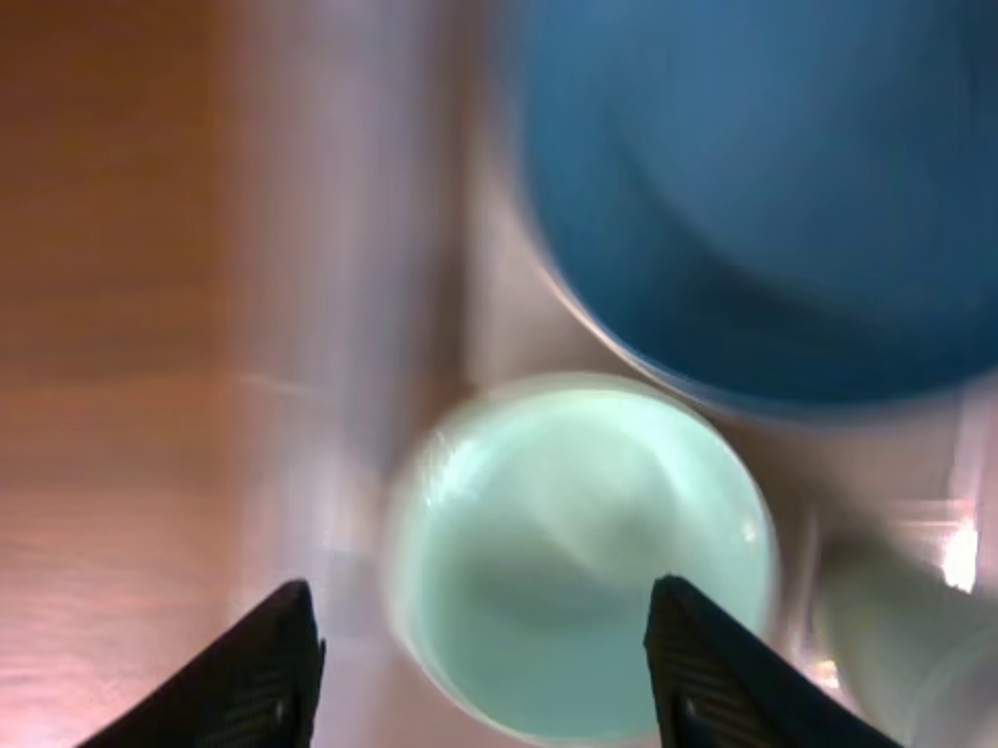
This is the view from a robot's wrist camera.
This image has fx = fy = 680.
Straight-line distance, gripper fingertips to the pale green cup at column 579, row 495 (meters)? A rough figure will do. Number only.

0.19

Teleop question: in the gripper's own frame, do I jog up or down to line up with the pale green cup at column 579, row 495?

down

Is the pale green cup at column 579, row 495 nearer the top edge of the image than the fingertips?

yes

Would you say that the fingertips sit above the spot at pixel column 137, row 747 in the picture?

yes

